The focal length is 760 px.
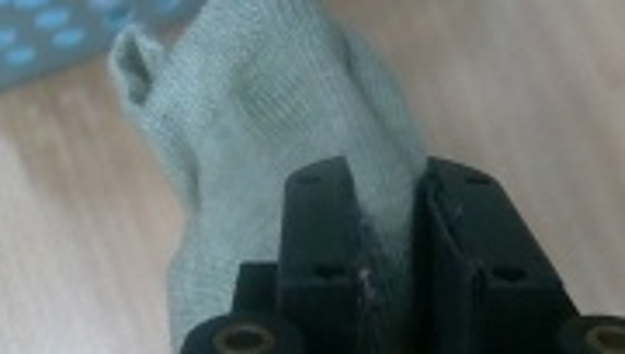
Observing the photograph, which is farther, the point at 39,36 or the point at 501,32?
the point at 501,32

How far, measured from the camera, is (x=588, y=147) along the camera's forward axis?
0.23m

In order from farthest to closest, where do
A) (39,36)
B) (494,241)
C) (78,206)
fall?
(78,206)
(39,36)
(494,241)

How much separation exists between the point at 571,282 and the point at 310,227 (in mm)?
164

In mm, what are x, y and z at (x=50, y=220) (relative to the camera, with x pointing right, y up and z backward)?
(-79, -13, -227)

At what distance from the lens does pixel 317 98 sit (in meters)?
0.10

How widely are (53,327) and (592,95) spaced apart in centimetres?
18.0

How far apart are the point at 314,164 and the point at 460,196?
0.02 meters

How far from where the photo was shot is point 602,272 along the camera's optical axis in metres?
0.23

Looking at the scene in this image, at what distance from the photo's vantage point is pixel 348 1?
24.1 cm

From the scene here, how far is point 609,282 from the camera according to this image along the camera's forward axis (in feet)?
0.75

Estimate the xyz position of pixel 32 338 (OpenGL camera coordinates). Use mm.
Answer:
(-82, -48, -221)

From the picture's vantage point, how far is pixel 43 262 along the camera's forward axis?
8.86 inches

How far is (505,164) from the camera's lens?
0.766 feet

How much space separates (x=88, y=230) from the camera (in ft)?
0.74

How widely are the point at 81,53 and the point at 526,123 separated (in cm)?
13.8

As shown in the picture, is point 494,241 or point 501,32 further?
point 501,32

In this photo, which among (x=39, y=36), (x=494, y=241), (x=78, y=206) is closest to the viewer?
(x=494, y=241)

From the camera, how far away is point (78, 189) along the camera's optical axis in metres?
0.23

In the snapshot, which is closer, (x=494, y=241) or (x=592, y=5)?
(x=494, y=241)

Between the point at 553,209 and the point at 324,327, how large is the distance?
17.1 cm

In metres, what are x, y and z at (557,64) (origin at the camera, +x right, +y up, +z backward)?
(0.078, 0.036, -0.240)

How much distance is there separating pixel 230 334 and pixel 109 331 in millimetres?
160
